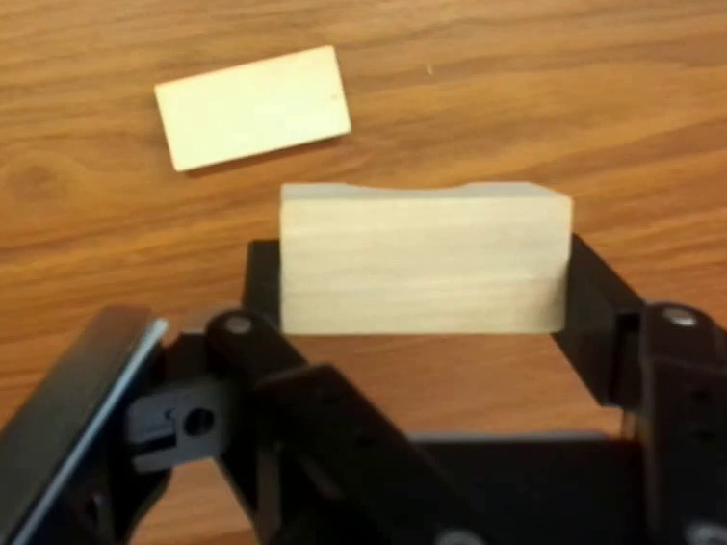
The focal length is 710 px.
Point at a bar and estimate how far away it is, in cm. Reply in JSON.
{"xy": [252, 109], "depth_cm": 23.2}
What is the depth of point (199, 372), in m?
0.12
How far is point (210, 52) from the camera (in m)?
0.24
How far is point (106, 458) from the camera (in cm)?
9.4
